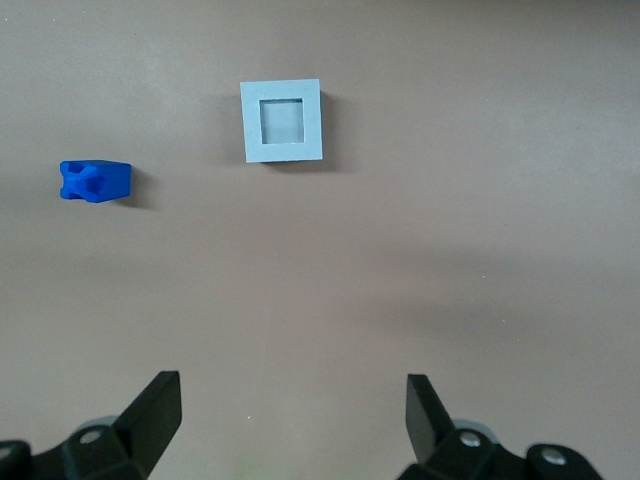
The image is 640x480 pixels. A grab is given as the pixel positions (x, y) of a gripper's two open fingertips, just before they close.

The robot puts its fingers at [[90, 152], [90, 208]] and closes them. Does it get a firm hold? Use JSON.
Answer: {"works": true}

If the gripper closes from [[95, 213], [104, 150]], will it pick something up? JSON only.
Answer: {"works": true}

